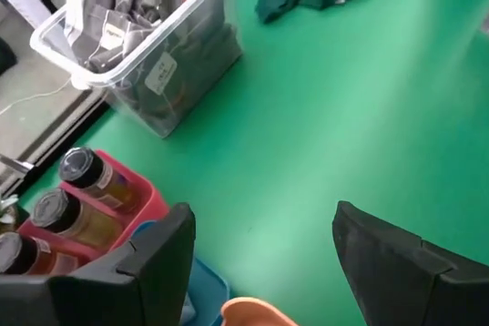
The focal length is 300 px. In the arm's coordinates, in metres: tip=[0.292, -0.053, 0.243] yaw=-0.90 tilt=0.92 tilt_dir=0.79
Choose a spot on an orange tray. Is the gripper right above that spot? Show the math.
Orange tray: pixel (251, 313)
Spot straight below the gripper: (280, 304)
Offset right in the image ≈ -0.025 m
Offset up in the image ≈ -0.014 m
Image right, in the arm's axes = (cos(yaw), sin(yaw)) = (cos(-0.90), sin(-0.90)) = (0.622, -0.783)
Image up, in the arm's axes = (-sin(yaw), cos(yaw)) = (0.783, 0.622)
Move = offset right × image right + offset up × image up = -0.025 × (0.622, -0.783) + (-0.014) × (0.783, 0.622) = (-0.027, 0.011) m
Goal = tip + move = (0.292, -0.053) + (-0.027, 0.011) = (0.265, -0.042) m
Length of the move = √((-0.027)² + 0.011²) = 0.029 m
Lined up (within 0.02 m)? 0.029 ≥ 0.02, so no
